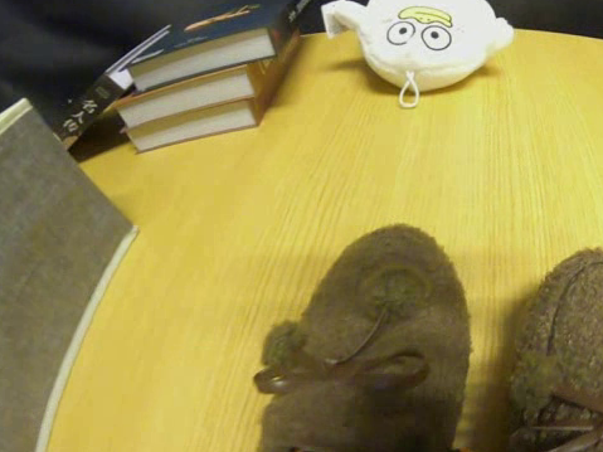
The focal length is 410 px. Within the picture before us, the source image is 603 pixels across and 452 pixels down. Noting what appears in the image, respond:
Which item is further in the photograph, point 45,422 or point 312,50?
point 312,50

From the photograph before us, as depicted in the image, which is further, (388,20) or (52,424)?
(388,20)

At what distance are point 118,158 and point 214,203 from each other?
232 mm

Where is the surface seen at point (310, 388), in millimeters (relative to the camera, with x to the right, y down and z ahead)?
(2, 71, 147)

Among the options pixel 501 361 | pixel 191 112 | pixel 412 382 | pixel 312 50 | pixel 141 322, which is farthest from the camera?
pixel 312 50

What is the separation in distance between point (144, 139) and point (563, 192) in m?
0.434

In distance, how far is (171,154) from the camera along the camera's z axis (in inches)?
17.95

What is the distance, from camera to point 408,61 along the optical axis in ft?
1.188

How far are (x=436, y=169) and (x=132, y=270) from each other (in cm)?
26.4

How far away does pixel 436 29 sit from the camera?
1.135 ft

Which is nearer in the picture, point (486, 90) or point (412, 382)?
point (412, 382)

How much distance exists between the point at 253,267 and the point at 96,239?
14.8 centimetres

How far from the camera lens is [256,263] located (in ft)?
0.956

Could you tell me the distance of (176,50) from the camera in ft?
1.206

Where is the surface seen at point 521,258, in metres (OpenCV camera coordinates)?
(0.132, 0.019, 0.224)

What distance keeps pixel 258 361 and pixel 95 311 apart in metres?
0.172

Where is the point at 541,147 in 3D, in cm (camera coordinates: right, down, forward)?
(19.0, -8.2, 29.3)

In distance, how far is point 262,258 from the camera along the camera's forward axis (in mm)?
293

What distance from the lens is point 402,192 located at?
0.978ft

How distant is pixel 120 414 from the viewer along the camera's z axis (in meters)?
0.234

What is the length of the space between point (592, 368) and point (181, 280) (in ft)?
0.899

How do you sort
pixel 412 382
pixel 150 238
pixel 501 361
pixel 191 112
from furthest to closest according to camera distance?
pixel 191 112 → pixel 150 238 → pixel 501 361 → pixel 412 382

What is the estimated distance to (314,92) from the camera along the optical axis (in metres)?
0.465
